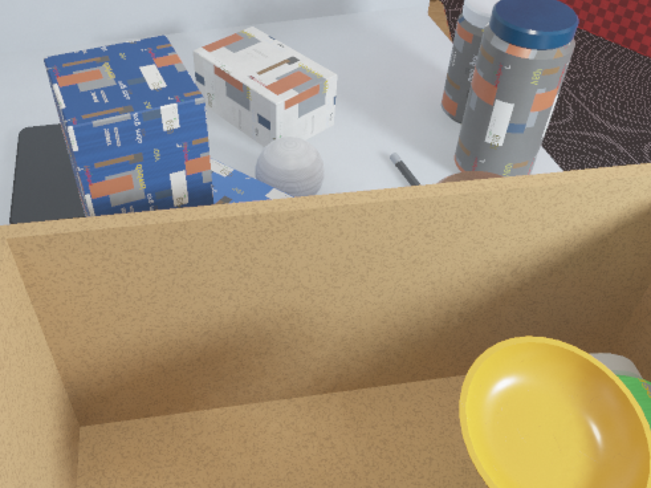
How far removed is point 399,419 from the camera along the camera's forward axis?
0.443 meters

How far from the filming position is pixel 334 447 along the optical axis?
0.426 m

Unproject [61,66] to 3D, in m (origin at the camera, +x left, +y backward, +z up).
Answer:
(0.139, -0.356, 0.093)

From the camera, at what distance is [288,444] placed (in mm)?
425

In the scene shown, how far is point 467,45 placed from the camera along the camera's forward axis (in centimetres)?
62.9

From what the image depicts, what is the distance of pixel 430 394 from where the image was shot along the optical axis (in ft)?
1.501

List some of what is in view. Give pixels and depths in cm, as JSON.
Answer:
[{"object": "phone", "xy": [44, 178], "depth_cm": 58.5}, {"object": "ball", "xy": [291, 166], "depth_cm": 54.6}, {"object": "box", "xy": [265, 86], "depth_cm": 61.5}]

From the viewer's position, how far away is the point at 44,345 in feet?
1.170

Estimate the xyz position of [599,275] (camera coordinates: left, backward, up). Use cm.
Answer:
(-16.4, -41.9, -1.9)

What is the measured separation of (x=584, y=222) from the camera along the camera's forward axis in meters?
0.381

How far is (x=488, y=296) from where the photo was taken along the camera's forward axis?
1.351 ft
